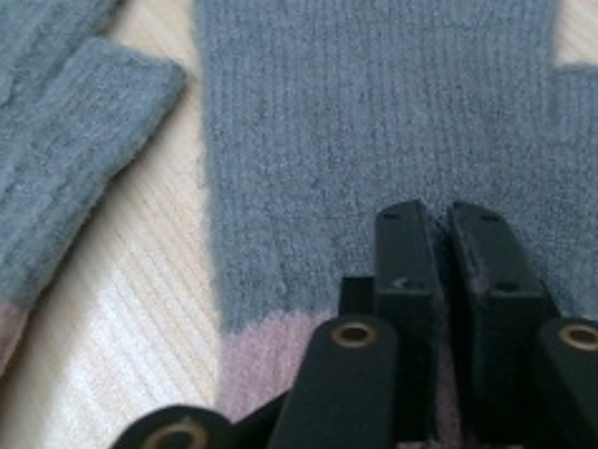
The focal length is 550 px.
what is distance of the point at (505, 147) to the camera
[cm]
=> 10.4 centimetres
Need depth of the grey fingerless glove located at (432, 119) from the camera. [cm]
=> 11.0 centimetres
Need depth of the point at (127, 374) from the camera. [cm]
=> 11.9 centimetres
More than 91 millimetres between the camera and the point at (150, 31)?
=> yep
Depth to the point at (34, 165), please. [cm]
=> 13.3 centimetres
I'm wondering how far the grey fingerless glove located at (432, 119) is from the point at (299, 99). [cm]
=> 2.9 centimetres
